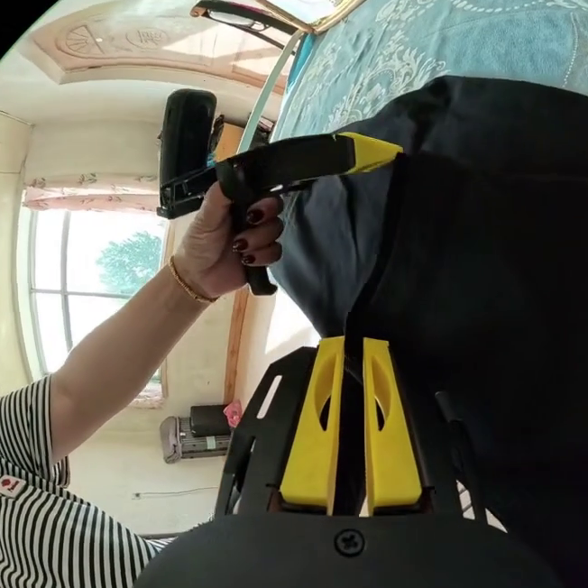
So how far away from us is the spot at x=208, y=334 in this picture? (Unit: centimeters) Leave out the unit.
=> 381.5
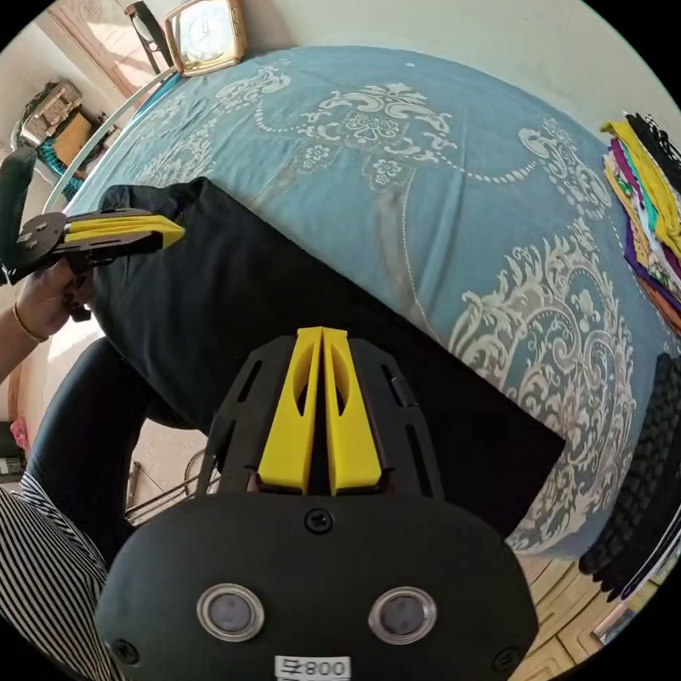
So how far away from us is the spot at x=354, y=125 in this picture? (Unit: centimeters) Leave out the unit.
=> 35.5
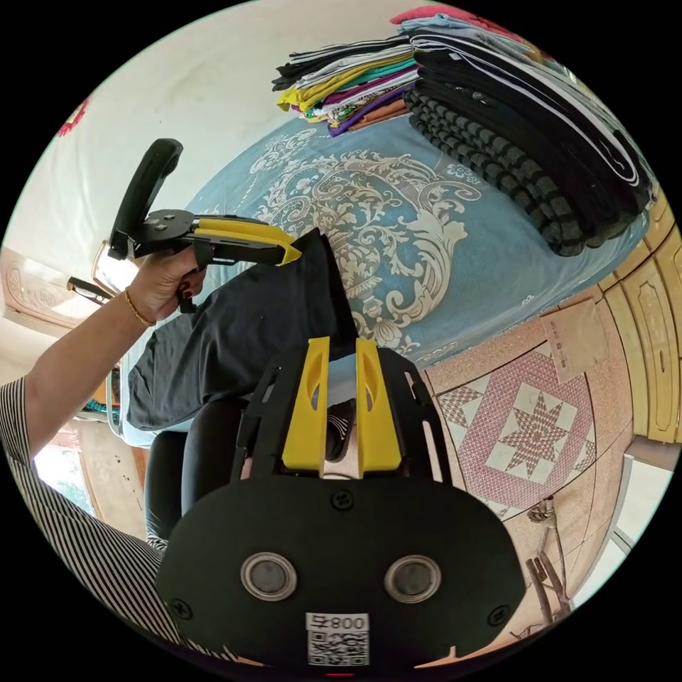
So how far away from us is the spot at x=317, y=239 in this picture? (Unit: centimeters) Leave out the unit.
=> 29.5
